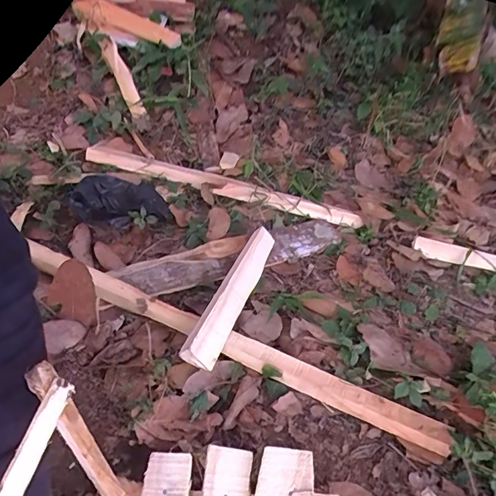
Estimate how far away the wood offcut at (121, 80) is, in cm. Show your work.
Endpoints: (104, 38), (141, 115)
Physical span ≈ 22.9 cm
Span in pixels = √((141 - 104)² + (115 - 38)²) = 85 px
Focal length ≈ 420 px
Distance from the camera = focal length · physical span / span in pixels = 420 · 22.9 / 85 = 113.2 cm
